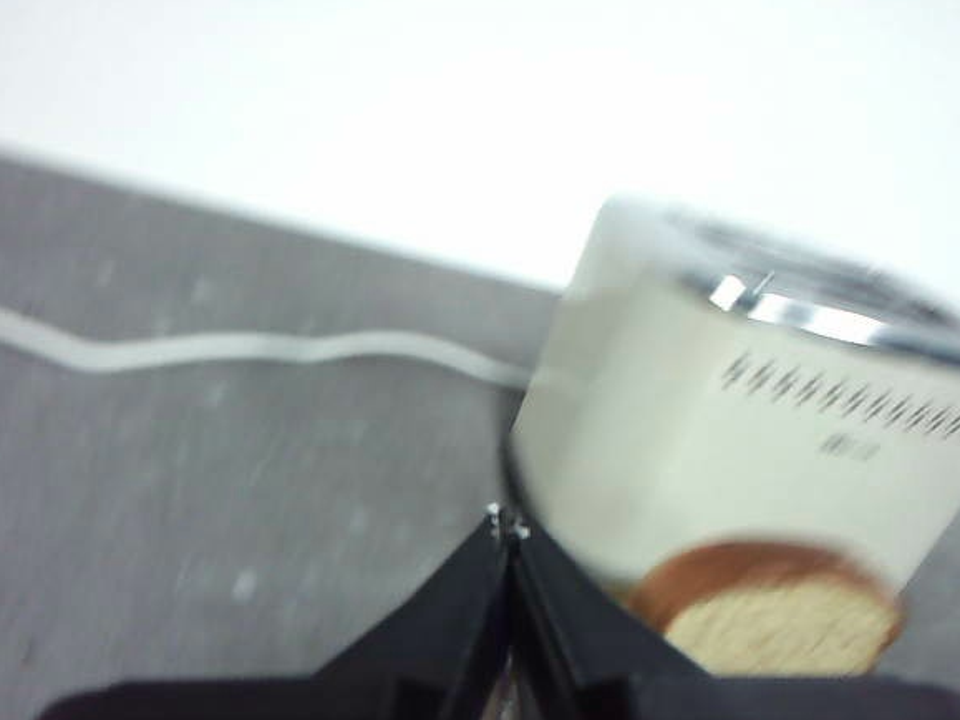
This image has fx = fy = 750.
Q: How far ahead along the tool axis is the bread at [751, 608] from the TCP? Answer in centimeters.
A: 6.7 centimeters
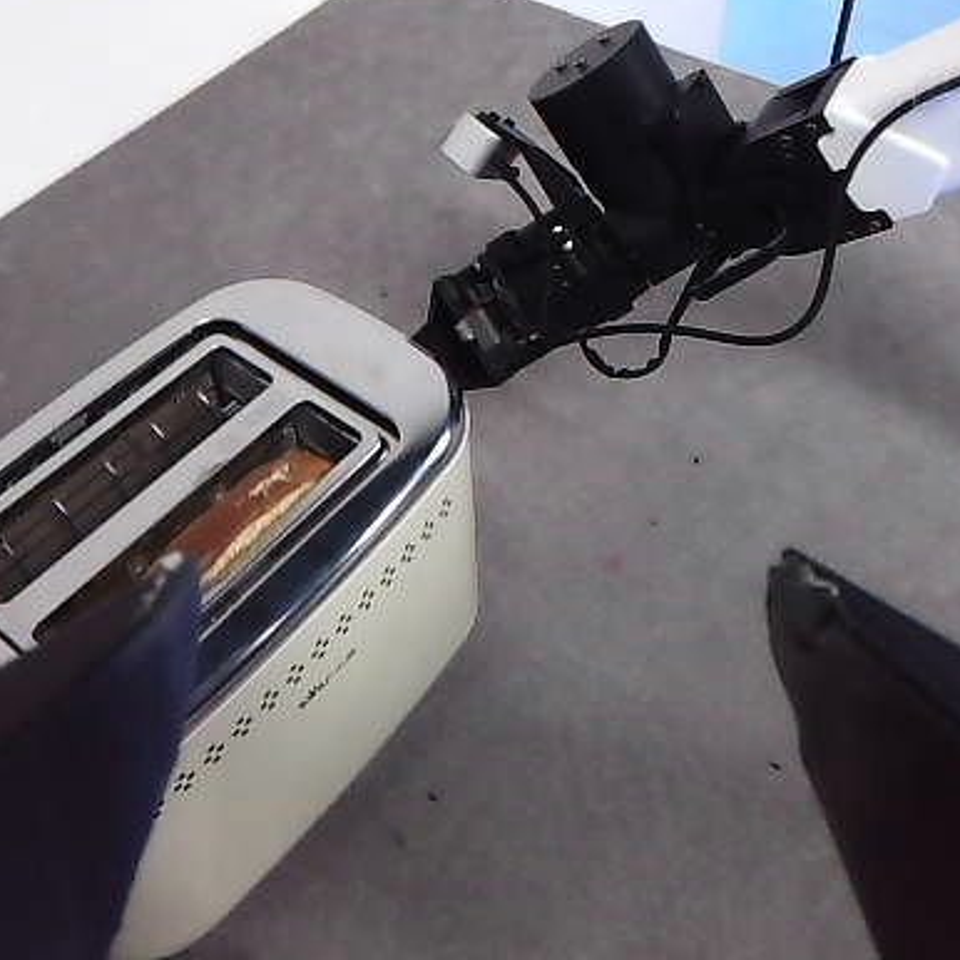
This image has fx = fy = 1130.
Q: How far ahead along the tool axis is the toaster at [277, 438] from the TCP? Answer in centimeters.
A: 32.0 centimeters
